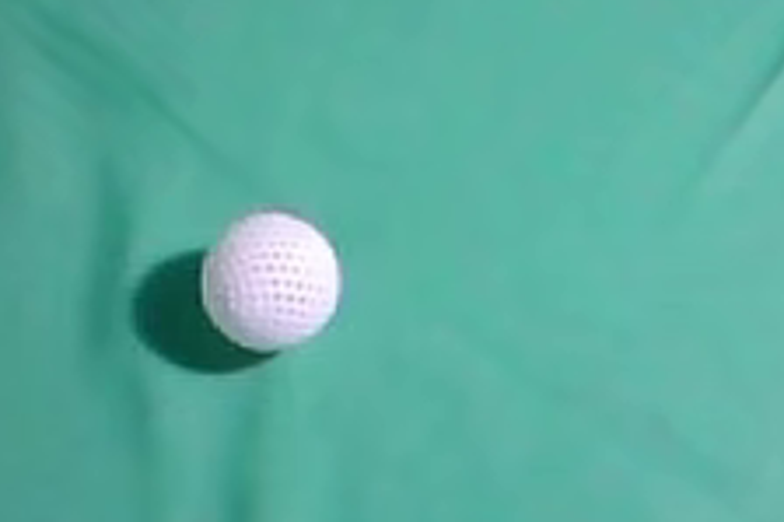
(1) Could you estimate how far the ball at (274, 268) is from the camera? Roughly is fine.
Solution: ~19 inches
